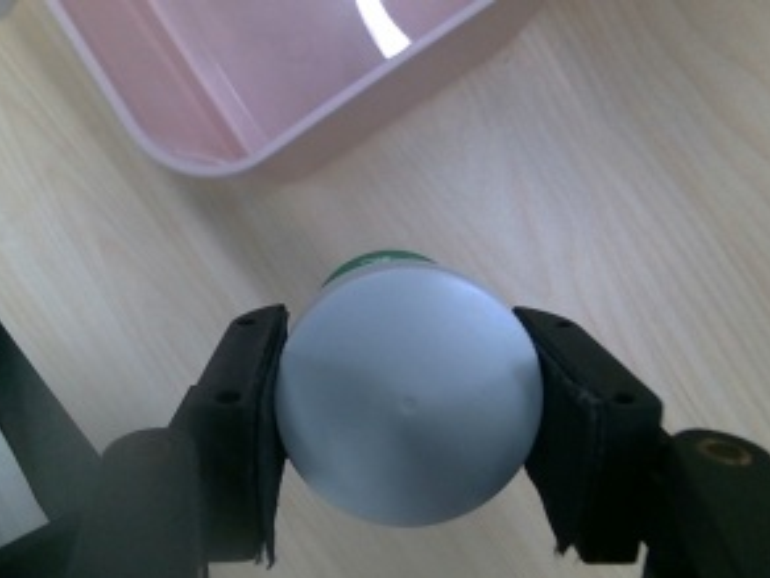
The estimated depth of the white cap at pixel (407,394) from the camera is 83 millimetres.
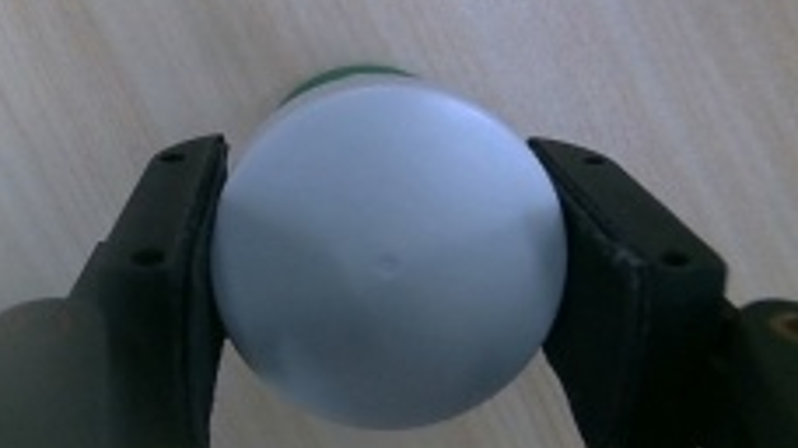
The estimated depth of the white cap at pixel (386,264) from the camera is 82 millimetres.
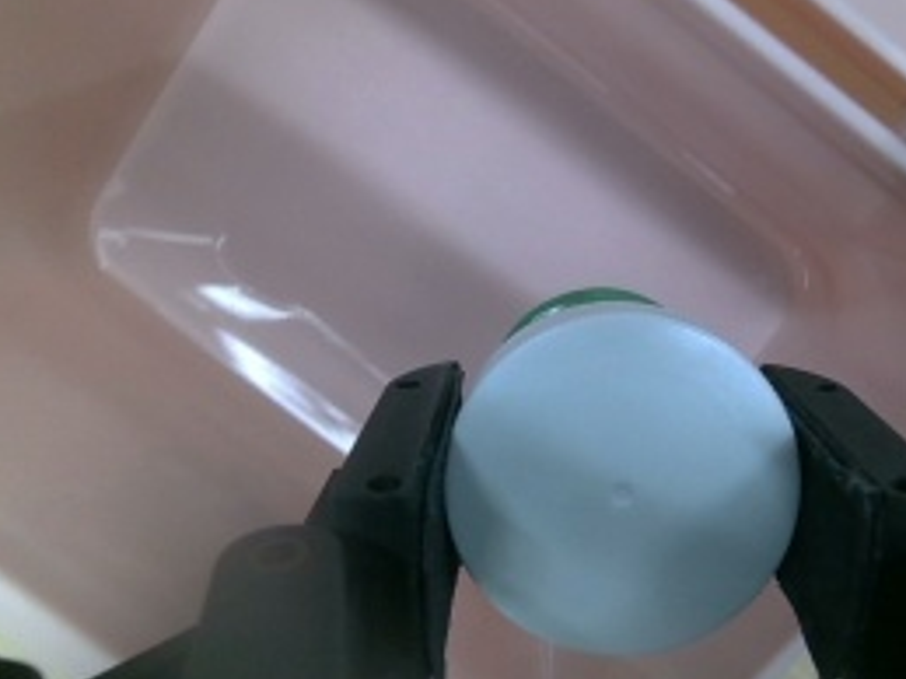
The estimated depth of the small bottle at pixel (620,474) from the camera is 85 millimetres.
